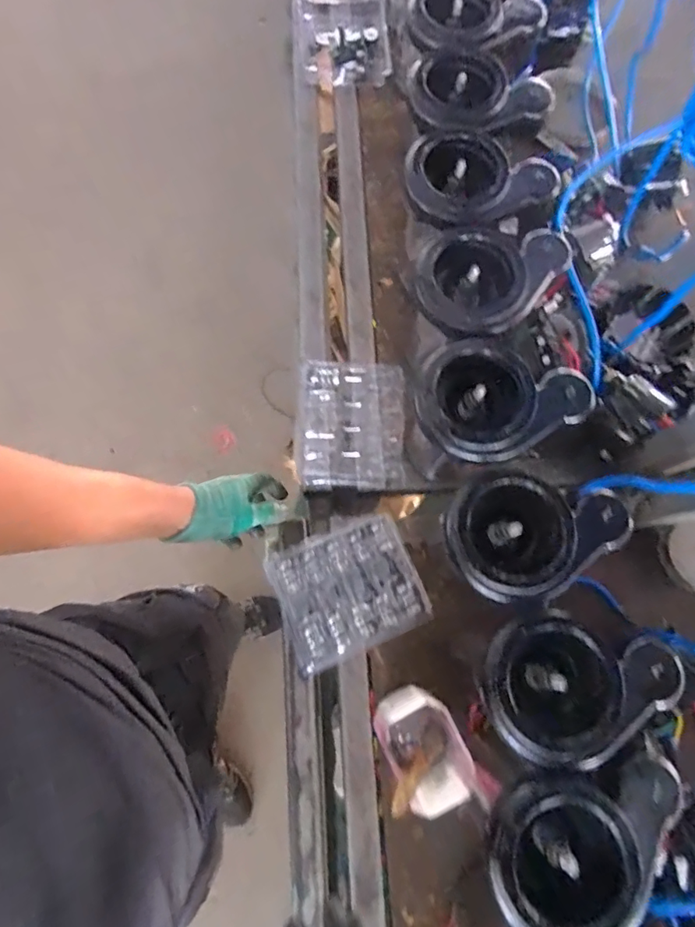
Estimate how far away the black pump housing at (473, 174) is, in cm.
55.8
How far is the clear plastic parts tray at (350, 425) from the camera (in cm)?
63.8
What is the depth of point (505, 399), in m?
0.467
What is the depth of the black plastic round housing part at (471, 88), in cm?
59.2
